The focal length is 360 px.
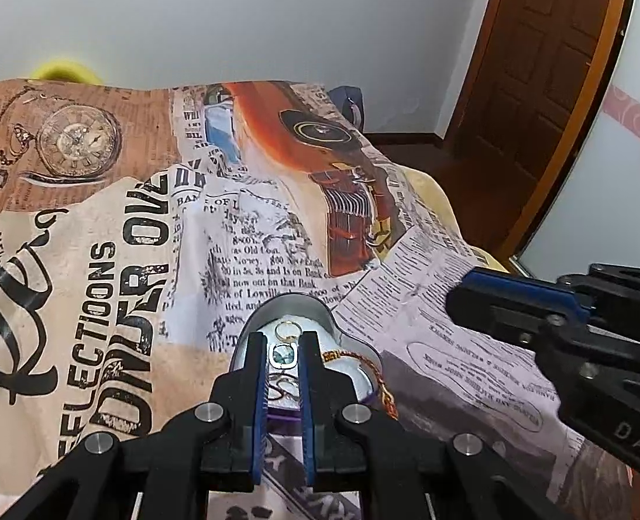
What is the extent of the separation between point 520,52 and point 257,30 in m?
1.37

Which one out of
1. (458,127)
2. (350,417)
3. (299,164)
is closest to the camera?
(350,417)

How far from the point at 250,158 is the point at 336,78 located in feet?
4.10

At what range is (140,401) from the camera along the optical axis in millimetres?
176

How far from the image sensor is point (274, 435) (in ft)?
0.68

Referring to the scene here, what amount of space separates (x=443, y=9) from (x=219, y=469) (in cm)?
213.0

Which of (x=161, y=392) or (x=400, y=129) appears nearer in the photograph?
(x=161, y=392)

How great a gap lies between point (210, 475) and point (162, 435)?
14 mm

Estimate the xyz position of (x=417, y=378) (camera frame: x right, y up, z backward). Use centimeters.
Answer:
(7.5, -8.9, -25.6)

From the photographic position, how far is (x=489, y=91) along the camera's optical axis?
5.648 feet

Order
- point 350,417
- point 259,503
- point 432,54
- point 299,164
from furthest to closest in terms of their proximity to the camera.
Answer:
point 432,54, point 299,164, point 259,503, point 350,417

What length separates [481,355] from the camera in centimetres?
27.6

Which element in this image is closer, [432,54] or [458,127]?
[432,54]

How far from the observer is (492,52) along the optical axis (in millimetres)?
1614

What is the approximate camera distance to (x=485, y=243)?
1.52 metres

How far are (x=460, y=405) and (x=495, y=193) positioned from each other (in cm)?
191.0

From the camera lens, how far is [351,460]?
0.07 metres

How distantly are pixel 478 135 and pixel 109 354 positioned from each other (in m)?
2.15

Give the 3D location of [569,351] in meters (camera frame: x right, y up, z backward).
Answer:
(0.080, -0.029, -0.092)

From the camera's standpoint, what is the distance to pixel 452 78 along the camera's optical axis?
1906mm

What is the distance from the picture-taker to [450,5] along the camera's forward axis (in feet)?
4.97

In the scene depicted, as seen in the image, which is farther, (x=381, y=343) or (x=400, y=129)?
(x=400, y=129)

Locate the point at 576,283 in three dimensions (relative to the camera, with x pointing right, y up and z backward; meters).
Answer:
(0.114, -0.011, -0.130)
